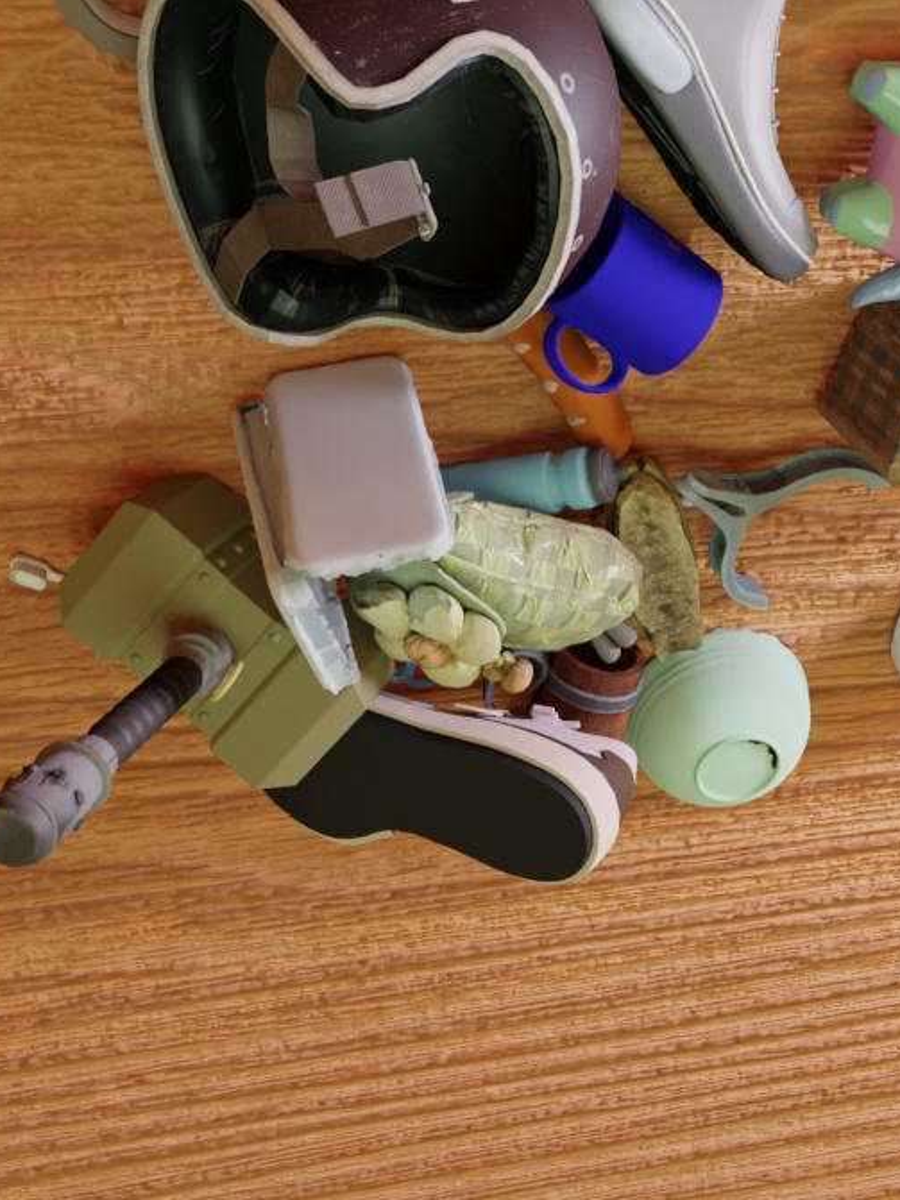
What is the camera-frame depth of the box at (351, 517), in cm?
97.0
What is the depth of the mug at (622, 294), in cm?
99.1
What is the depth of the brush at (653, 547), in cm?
114.1
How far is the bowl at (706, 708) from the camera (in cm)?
124.5
